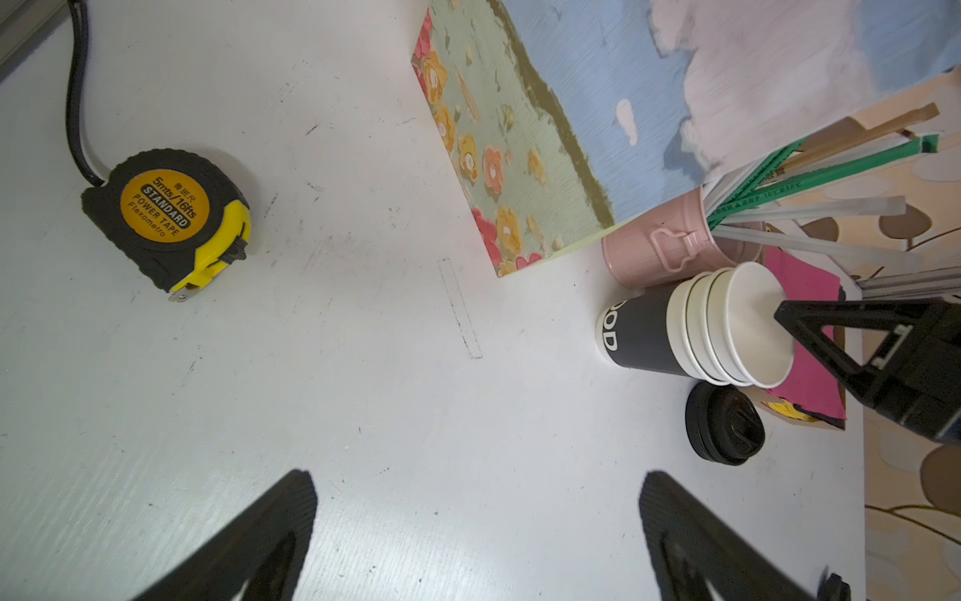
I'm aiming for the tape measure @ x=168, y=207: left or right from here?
Easy: left.
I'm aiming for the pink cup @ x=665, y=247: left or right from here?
Easy: right.
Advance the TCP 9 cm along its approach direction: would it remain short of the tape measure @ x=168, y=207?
Yep
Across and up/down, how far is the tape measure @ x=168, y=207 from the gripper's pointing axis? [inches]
The gripper should go 7.2 in left and 1.8 in up.
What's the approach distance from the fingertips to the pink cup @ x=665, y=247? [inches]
Roughly 9.7 in.
